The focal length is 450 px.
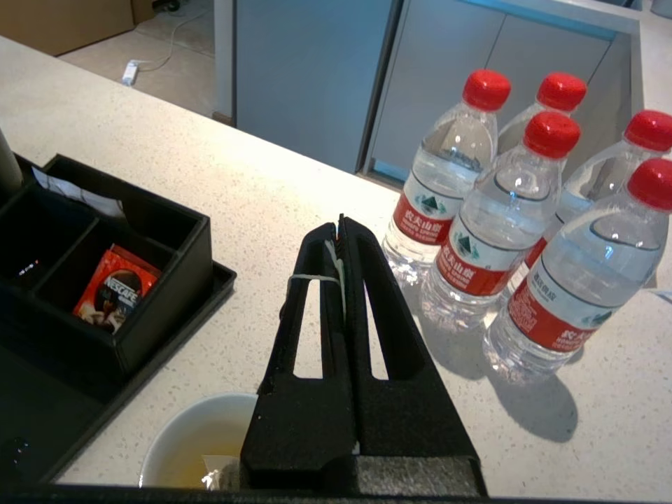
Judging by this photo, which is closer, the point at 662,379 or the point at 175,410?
the point at 175,410

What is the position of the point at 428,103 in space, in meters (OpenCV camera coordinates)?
(0.306, -0.499, 1.540)

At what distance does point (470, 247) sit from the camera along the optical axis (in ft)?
1.174

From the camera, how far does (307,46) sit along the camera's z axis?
1.546m

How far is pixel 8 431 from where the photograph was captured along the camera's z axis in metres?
0.303

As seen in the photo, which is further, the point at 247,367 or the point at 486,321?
the point at 486,321

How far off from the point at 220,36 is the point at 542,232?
66.97 inches

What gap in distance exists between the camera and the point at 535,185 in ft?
1.052

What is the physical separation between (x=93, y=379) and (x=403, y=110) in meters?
1.442

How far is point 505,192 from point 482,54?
124.2 centimetres

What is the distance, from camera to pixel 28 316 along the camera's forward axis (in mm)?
325

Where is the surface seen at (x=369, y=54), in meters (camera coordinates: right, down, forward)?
(0.103, -0.635, 1.458)

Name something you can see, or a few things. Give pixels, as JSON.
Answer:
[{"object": "string", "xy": [310, 277]}]

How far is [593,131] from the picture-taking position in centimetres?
135.7

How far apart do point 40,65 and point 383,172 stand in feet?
4.208

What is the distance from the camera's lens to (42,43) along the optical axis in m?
2.195

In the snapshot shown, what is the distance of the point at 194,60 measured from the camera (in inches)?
94.88

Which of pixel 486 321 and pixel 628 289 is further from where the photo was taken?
pixel 486 321
